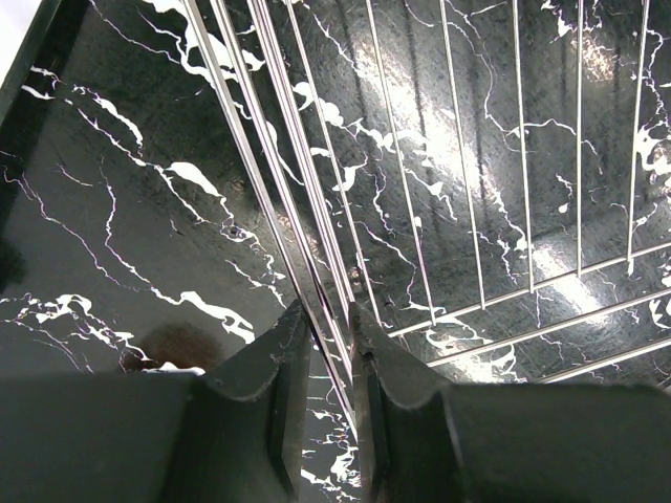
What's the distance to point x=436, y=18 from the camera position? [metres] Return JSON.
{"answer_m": 0.190}
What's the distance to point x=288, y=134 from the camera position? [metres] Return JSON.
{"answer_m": 0.202}
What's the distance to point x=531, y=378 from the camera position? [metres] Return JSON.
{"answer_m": 0.300}
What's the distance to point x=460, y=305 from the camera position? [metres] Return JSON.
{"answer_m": 0.262}
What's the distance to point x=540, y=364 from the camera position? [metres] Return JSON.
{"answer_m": 0.295}
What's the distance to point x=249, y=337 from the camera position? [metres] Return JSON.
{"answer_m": 0.249}
